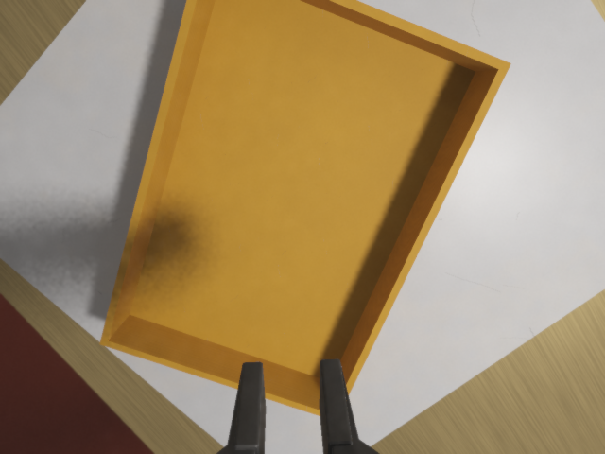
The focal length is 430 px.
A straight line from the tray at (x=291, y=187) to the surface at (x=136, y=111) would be 4 inches long.
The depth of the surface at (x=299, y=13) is 9 inches.
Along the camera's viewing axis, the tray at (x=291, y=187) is 10 inches out.
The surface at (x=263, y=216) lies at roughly 11 inches from the camera.
